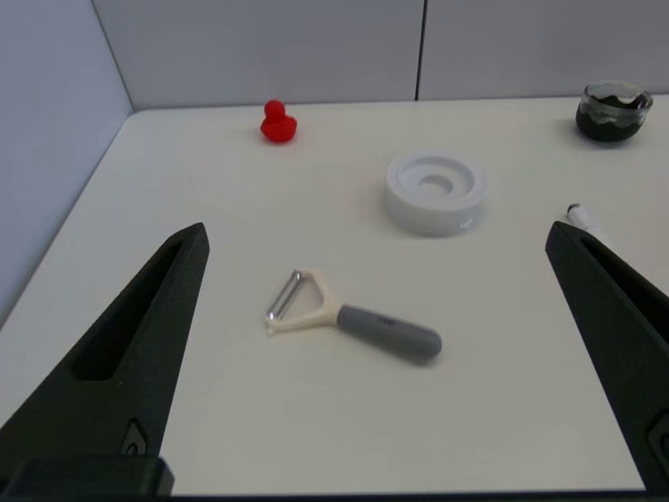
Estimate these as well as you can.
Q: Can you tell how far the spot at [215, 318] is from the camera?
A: approximately 15.4 in
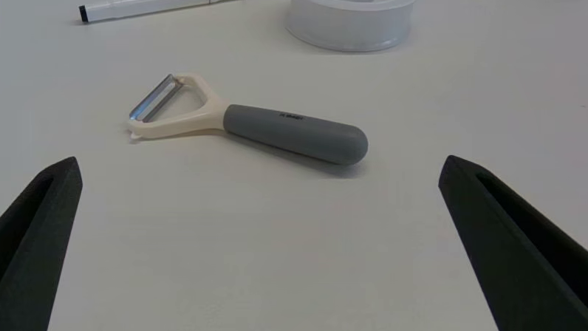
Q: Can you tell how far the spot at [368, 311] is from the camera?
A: approximately 8.1 in
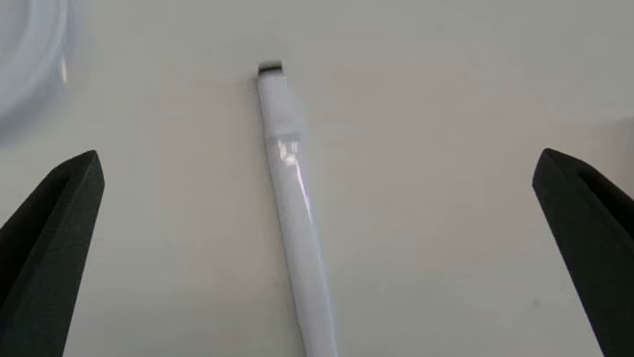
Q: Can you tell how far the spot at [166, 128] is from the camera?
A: approximately 10.7 in
